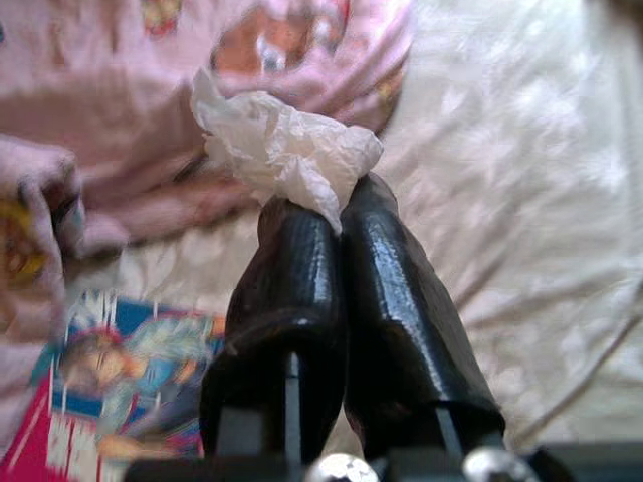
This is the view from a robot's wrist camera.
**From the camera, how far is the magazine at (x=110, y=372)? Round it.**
32 centimeters

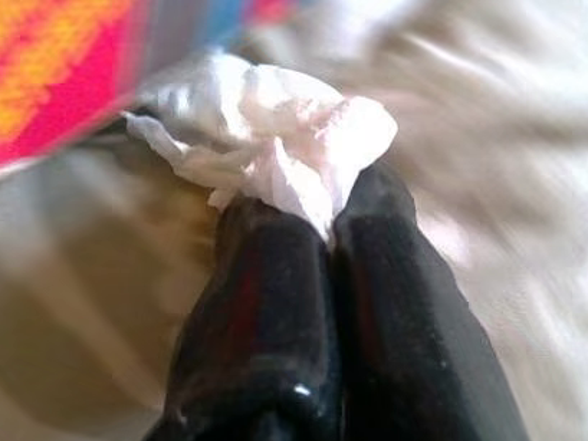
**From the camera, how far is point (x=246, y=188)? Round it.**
9 centimeters

